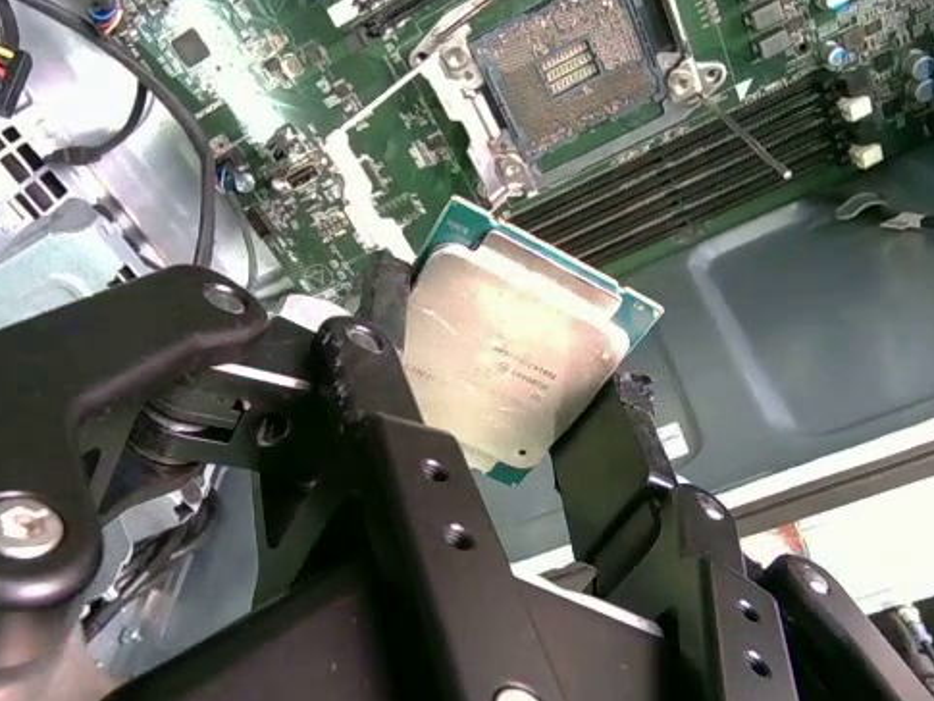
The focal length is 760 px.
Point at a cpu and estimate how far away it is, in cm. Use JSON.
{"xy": [513, 361], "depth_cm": 14.7}
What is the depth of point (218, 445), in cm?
10.5
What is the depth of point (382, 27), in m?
0.272
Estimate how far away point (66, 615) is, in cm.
6.2
